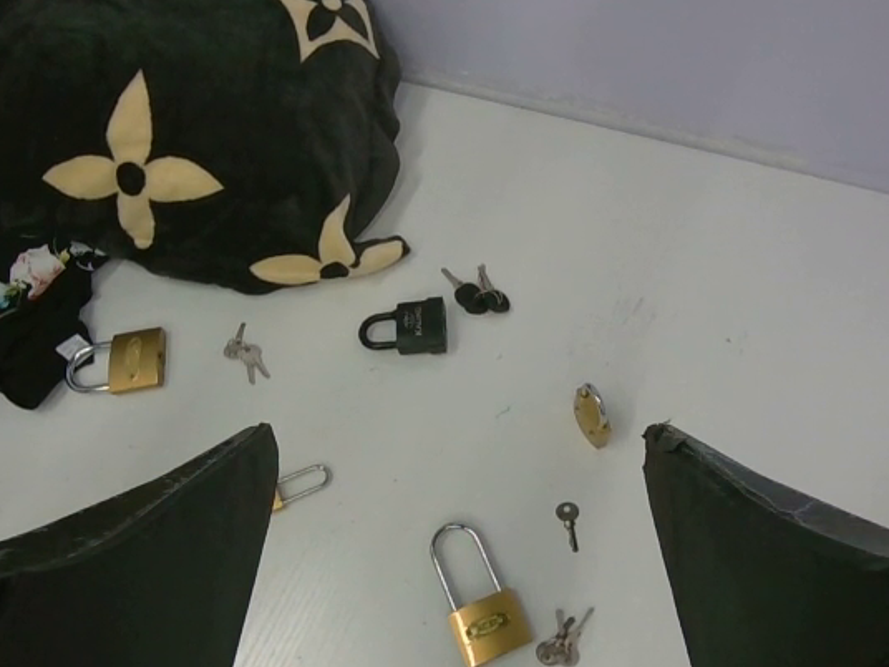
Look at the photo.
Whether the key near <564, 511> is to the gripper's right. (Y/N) Y
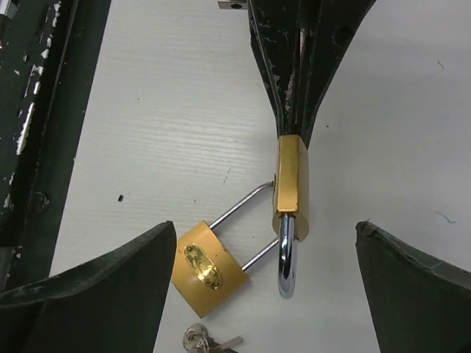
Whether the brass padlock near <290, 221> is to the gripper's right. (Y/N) Y
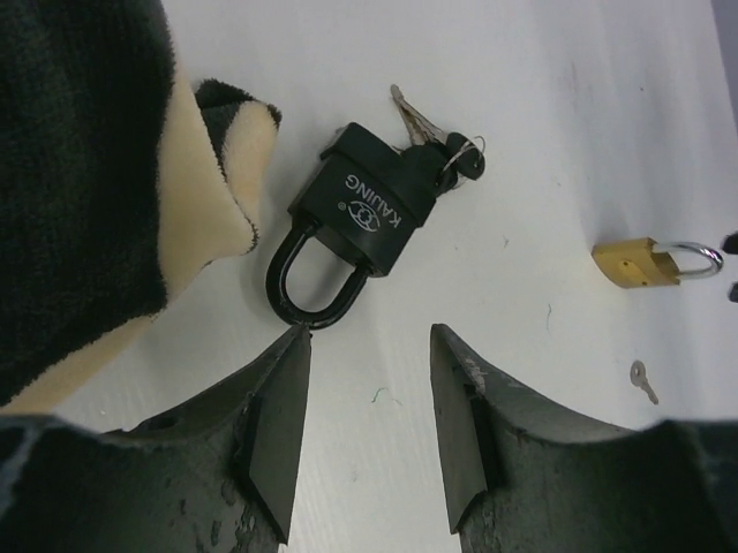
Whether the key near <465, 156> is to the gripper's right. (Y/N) Y
